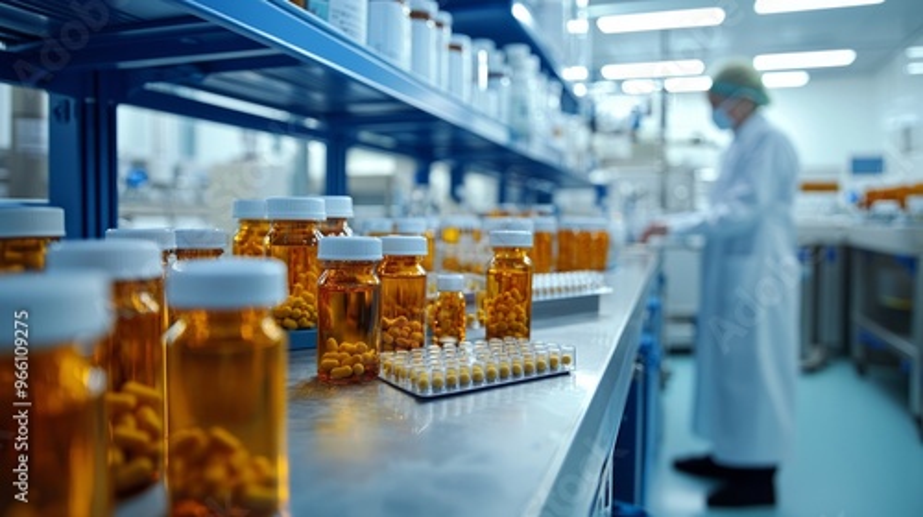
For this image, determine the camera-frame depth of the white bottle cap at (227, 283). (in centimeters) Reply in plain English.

From the viewpoint of this photo, the white bottle cap at (227, 283) is 39.3 cm away.

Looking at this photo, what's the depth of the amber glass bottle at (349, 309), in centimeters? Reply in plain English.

The z-distance from the camera to the amber glass bottle at (349, 309) is 60.9 cm.

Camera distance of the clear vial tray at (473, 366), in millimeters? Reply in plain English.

The camera is separated from the clear vial tray at (473, 366) by 600 mm.

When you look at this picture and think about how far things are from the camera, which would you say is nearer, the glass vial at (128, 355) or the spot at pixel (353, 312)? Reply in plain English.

Of the glass vial at (128, 355) and the spot at pixel (353, 312), the lower depth value goes to the glass vial at (128, 355).

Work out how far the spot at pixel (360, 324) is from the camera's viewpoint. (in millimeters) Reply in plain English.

The distance from the camera to the spot at pixel (360, 324) is 613 mm.

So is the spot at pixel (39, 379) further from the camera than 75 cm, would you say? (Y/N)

N.

